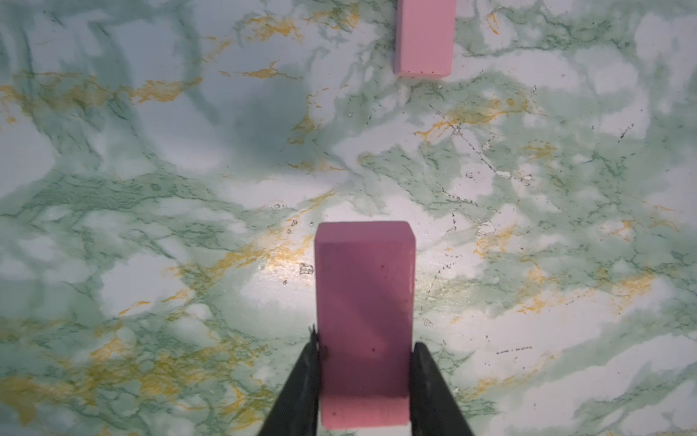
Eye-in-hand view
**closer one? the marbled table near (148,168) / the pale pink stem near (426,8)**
The pale pink stem is nearer.

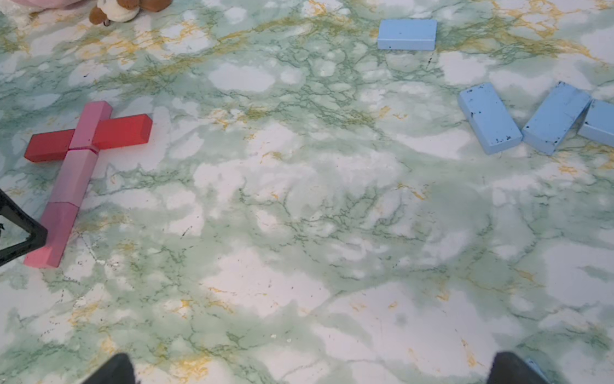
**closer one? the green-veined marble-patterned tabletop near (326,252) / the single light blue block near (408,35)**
The green-veined marble-patterned tabletop is nearer.

